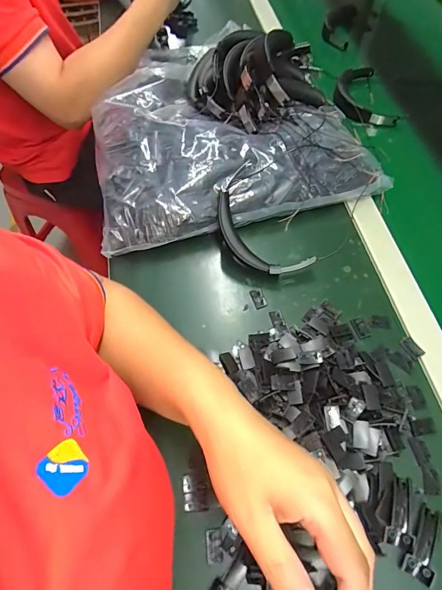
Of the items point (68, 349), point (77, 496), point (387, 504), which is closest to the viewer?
point (77, 496)

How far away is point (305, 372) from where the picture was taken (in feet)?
1.284

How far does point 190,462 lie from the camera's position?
36.2 centimetres

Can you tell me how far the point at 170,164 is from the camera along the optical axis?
471 millimetres

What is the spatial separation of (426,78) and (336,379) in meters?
0.674

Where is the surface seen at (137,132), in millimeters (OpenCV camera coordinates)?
(-114, -221, 492)

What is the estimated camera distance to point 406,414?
37.1 centimetres

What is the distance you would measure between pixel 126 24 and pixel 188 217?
421 millimetres

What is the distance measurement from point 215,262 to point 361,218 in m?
0.214

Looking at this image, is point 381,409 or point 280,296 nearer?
point 381,409

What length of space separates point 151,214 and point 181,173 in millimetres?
65

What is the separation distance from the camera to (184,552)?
32.9cm

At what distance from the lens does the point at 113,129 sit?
0.514m

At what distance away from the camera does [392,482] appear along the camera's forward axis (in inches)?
13.78

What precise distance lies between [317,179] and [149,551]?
0.455 m

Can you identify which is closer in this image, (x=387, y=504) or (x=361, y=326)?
(x=387, y=504)

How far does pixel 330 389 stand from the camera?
381 millimetres

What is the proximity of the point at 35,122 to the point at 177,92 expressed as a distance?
30.5 cm

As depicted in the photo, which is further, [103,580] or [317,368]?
[317,368]

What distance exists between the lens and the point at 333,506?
7.98 inches

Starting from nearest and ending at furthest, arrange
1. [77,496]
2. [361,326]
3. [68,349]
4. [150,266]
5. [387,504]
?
[77,496]
[68,349]
[387,504]
[361,326]
[150,266]

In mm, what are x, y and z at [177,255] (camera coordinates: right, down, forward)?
(-62, -57, 517)

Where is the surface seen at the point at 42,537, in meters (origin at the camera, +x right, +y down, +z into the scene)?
(-0.086, 0.117, 0.175)
